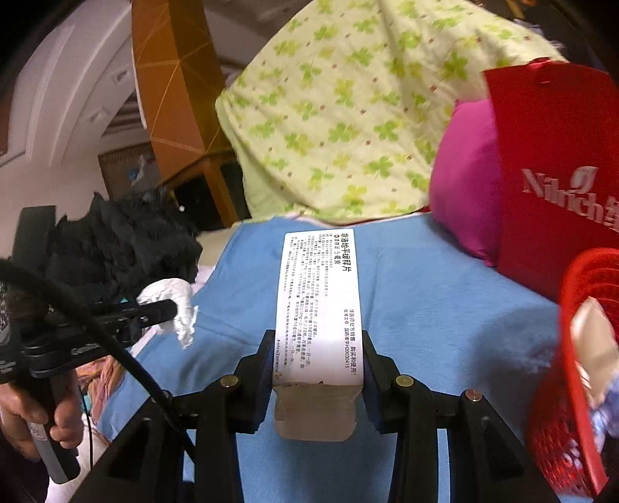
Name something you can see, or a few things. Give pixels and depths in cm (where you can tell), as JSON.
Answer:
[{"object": "white medicine box", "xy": [319, 302], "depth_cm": 12.2}, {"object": "red mesh basket", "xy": [580, 348]}]

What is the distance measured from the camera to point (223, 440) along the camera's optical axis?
2.02 inches

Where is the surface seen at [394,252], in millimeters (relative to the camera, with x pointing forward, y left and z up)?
(498, -179, 45)

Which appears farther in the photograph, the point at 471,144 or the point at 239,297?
the point at 239,297

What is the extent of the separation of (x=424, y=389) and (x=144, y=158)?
16.256 ft

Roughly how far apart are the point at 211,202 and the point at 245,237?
1.482 ft

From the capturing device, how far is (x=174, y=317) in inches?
7.04

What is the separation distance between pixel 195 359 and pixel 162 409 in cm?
38.0

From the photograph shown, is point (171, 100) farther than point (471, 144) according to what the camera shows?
Yes

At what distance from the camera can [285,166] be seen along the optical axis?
930 mm

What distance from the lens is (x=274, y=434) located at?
0.217 metres

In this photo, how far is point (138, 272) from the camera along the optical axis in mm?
609

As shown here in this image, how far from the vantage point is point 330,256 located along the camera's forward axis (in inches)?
5.50

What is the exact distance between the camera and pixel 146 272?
1.995ft

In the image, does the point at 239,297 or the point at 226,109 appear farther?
the point at 226,109

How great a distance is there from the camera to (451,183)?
1.336 feet

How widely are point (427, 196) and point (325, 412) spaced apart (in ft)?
2.805

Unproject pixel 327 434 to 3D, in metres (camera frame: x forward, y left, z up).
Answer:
(0.097, -0.007, -0.079)
